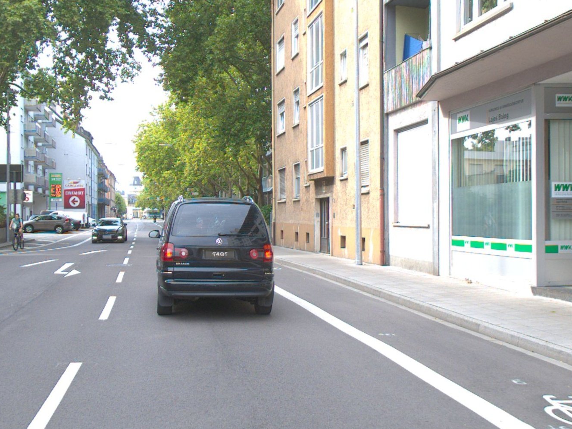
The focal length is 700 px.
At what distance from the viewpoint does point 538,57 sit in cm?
1133

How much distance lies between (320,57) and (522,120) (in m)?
12.9

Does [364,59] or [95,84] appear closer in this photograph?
[364,59]

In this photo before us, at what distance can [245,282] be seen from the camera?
951 centimetres

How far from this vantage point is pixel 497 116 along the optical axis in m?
13.2

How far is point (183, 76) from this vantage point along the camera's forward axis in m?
38.9

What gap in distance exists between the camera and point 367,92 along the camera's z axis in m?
20.3

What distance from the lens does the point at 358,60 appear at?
19.2 meters

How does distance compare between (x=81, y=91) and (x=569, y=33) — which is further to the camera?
(x=81, y=91)

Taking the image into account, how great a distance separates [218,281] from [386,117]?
10.6m

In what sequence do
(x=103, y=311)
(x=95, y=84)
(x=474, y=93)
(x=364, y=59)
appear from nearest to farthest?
(x=103, y=311) → (x=474, y=93) → (x=364, y=59) → (x=95, y=84)

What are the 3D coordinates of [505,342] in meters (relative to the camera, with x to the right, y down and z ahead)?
(2.68, 1.48, 8.60)

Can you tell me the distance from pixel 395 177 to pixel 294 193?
1164 centimetres

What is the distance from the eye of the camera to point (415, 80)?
656 inches

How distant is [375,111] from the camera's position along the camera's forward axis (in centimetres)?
1964

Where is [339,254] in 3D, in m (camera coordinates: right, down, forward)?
(1.77, 1.25, 23.20)

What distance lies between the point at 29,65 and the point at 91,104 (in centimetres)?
527

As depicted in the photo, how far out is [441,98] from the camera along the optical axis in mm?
15251

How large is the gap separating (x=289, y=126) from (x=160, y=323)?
21430 millimetres

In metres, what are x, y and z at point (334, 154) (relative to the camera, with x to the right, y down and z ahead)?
(1.62, -1.93, 23.55)

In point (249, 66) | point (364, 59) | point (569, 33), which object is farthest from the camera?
point (249, 66)

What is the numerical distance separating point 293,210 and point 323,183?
508 cm

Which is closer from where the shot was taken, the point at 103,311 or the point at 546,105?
the point at 103,311
